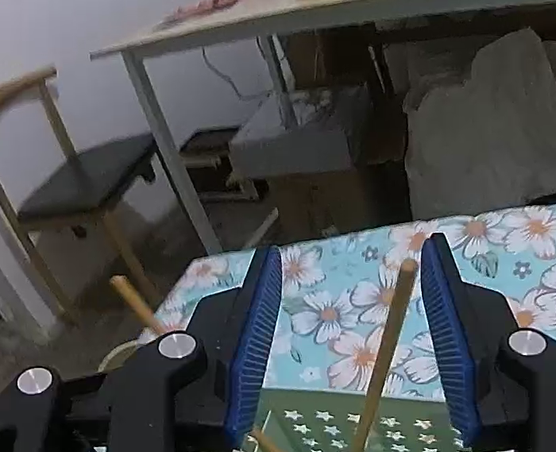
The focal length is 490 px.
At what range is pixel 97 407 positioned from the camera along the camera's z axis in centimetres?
7.6

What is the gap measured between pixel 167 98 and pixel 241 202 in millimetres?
495

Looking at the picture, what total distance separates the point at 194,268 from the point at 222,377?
1.767ft

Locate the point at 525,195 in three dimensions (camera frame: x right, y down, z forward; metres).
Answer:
(0.672, -0.065, 1.216)

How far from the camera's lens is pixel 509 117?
3.744 ft

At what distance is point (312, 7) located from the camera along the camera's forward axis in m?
0.696

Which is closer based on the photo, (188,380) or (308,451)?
(188,380)

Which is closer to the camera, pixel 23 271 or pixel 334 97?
pixel 334 97

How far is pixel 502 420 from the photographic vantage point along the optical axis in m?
0.065

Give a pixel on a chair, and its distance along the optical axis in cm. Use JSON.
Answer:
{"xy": [67, 178], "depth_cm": 129.6}

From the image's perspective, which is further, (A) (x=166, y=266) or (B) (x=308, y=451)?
(A) (x=166, y=266)

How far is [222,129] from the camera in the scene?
1.844m

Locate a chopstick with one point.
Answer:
[381, 372]

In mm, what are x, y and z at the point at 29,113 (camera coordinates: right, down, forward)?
(-770, -306, 1334)

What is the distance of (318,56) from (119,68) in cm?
70.6

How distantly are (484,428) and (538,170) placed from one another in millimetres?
1315

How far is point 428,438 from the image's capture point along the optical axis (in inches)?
9.17

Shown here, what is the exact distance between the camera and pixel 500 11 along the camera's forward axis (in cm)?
133.2

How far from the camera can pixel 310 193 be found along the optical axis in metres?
1.170
